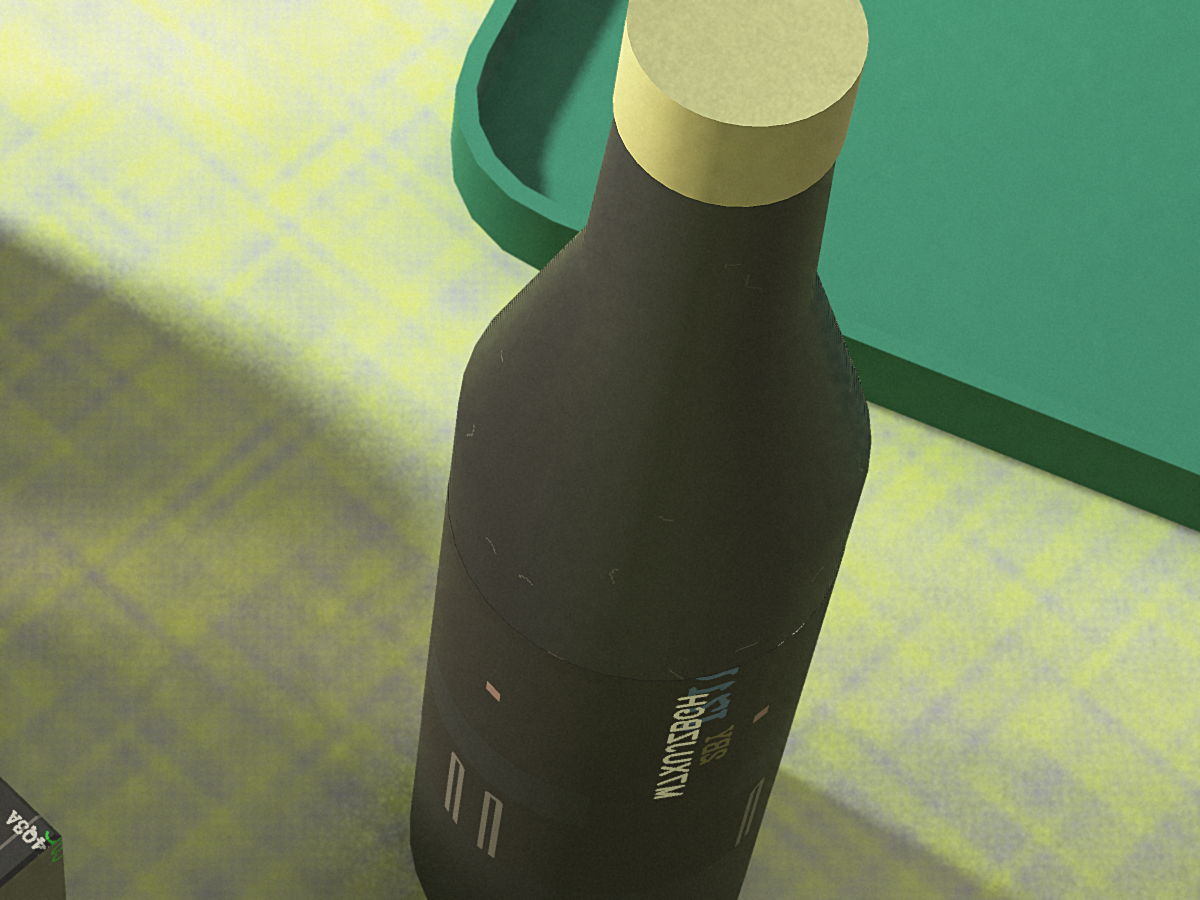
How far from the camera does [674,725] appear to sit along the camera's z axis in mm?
555

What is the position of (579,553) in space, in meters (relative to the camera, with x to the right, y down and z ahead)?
(-0.003, 0.014, 0.520)

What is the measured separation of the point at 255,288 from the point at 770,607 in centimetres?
20.4

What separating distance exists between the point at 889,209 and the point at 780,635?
20.0cm

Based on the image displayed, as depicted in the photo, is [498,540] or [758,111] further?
[498,540]

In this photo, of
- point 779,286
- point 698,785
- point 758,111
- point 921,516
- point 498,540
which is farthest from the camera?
point 921,516

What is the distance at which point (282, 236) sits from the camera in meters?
0.714

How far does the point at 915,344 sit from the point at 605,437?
0.214 m

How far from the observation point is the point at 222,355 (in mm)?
699

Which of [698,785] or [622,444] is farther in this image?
[698,785]

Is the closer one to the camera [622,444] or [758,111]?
[758,111]

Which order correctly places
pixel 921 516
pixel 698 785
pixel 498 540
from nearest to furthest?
pixel 498 540
pixel 698 785
pixel 921 516

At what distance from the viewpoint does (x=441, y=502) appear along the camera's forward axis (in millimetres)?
687

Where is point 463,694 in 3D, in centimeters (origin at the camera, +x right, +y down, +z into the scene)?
(-2.1, 3.8, 57.6)

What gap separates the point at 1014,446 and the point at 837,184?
0.067 m

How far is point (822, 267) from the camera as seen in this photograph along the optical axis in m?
0.719

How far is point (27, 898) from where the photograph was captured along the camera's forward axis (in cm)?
58.4

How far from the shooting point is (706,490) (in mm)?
510

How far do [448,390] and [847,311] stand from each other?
79mm

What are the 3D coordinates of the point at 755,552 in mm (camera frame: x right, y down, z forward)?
(22, 14, 520)

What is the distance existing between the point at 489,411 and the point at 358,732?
0.492ft

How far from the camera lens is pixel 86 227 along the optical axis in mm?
711

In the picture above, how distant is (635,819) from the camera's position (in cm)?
58.2
